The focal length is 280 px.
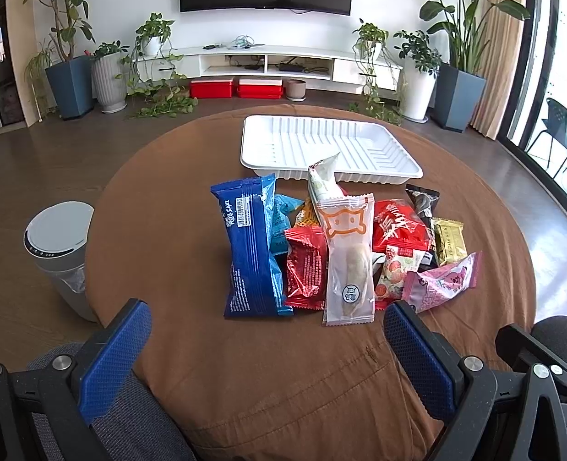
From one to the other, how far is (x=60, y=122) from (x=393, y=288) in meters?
2.820

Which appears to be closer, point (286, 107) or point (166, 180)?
point (166, 180)

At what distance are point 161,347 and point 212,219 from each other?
16.9 cm

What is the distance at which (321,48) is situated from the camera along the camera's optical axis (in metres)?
1.939

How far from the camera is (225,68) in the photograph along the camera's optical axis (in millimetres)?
1963

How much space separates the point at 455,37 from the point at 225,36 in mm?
1883

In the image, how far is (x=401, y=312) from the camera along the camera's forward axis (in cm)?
9.6

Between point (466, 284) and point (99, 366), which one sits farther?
point (466, 284)

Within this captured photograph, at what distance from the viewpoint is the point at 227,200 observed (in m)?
0.236

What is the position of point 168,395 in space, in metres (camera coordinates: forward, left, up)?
(0.185, 0.090, -0.133)

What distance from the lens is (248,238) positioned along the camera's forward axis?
0.235 meters

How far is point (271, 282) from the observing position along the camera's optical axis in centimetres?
23.6

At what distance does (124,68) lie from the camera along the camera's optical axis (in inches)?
66.52

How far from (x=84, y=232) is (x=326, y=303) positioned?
584 millimetres

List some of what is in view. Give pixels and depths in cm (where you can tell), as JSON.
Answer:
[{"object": "empty white ribbed tray", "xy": [328, 148]}, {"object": "pink packet", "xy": [443, 281], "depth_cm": 25.3}, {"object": "round table", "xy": [275, 386], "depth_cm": 20.2}, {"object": "red packet", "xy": [306, 270], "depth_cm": 25.2}, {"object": "blue roll-cake pack", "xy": [252, 249], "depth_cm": 23.5}, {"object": "grey lidded bin", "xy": [57, 255], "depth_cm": 48.9}]

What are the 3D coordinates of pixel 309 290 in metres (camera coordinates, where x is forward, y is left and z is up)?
(0.249, -0.023, -0.054)

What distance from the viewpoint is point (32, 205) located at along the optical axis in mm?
1088

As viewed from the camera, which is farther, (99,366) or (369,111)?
(369,111)
